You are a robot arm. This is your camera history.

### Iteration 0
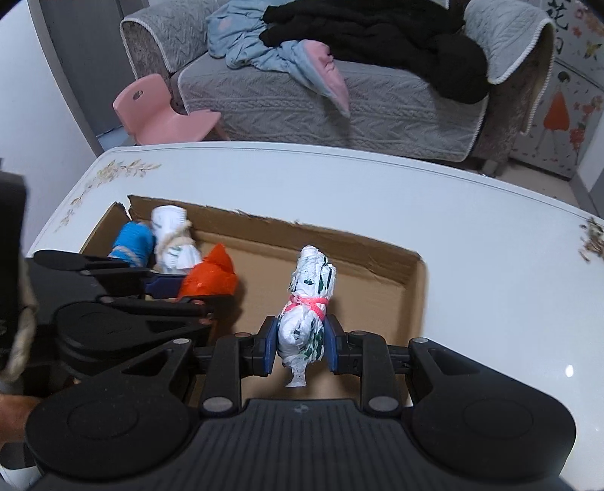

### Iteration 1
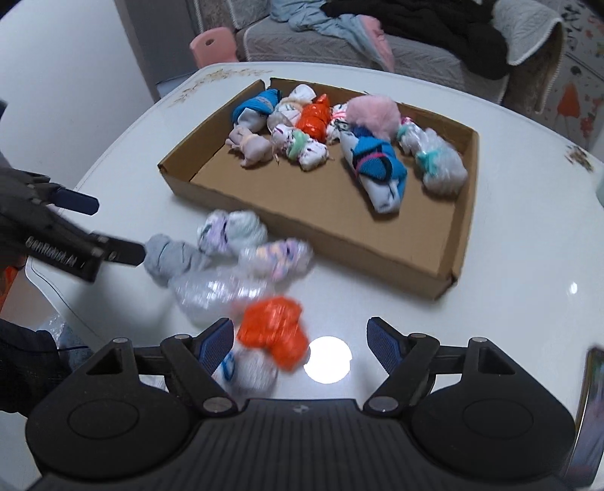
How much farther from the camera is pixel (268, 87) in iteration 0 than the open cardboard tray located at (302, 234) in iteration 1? 59.2 cm.
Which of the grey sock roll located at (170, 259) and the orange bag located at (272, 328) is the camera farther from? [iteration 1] The grey sock roll.

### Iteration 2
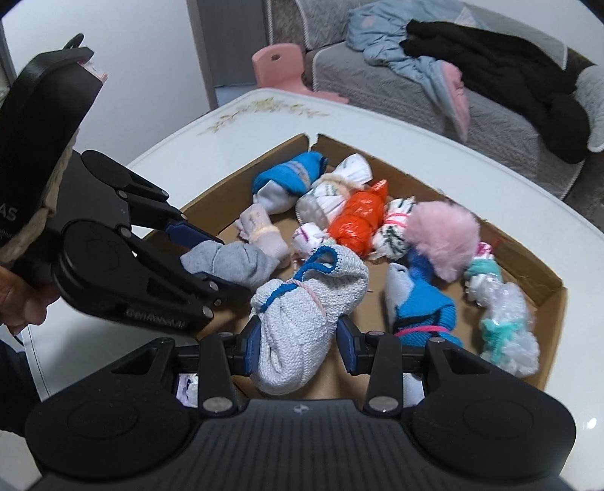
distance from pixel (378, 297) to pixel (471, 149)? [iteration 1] Roughly 20.1 cm.
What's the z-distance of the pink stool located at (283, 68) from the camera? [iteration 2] Roughly 91.2 cm.
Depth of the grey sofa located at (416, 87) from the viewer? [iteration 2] Roughly 80.5 cm.
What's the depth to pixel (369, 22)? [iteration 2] Roughly 85.7 cm.
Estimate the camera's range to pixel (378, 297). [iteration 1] Roughly 22.8 cm.
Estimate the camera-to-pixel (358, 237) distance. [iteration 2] Roughly 22.4 cm.
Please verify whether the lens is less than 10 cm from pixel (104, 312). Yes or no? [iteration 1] No.
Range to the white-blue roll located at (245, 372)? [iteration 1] Roughly 16.7 cm.
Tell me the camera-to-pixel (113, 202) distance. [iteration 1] Roughly 32.5 cm.
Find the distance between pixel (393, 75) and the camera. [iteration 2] Roughly 82.9 cm.
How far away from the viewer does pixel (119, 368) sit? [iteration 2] Roughly 6.2 cm.
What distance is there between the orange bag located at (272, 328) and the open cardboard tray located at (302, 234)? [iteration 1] Roughly 8.3 cm.
